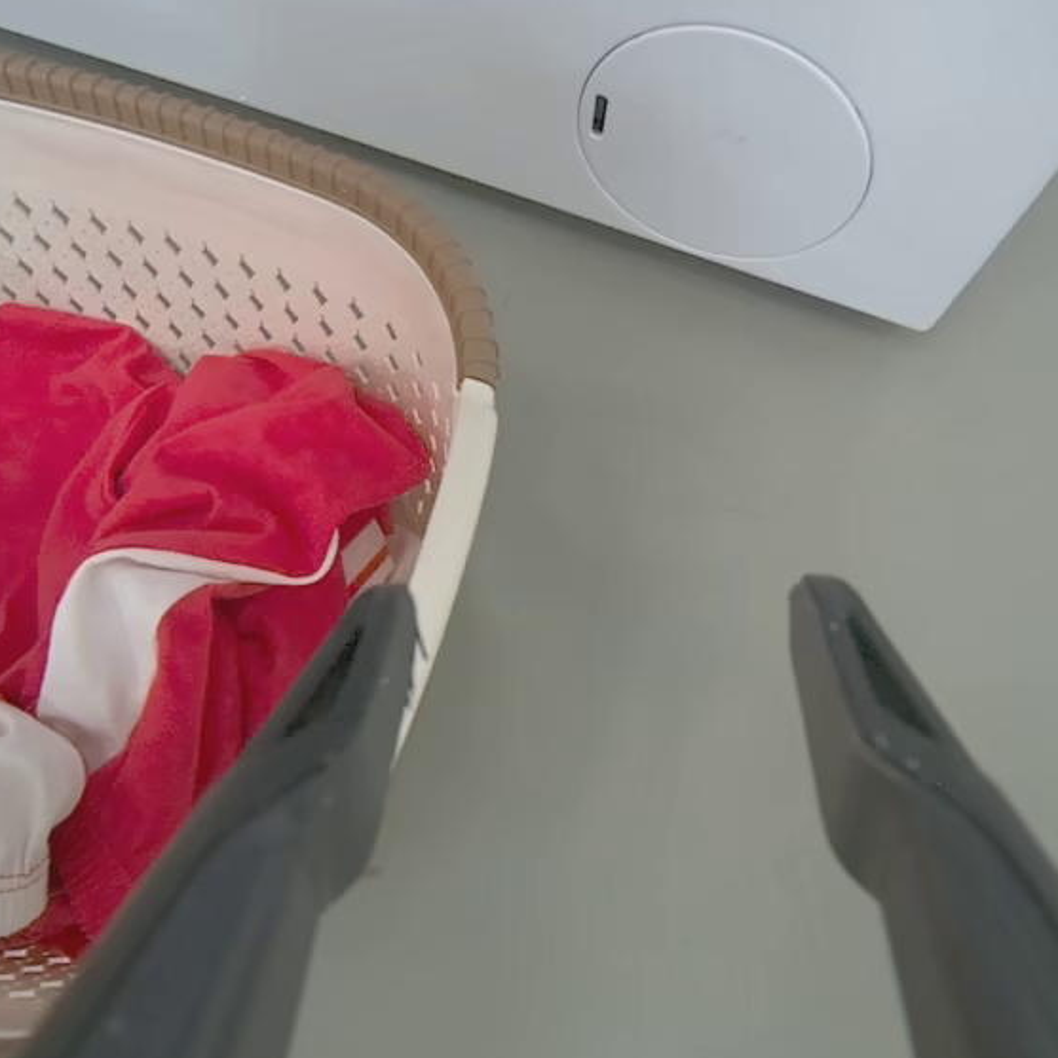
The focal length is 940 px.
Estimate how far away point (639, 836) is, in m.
0.343
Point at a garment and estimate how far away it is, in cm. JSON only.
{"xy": [135, 508], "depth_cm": 26.4}
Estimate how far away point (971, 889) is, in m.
0.067
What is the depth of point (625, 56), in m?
0.299
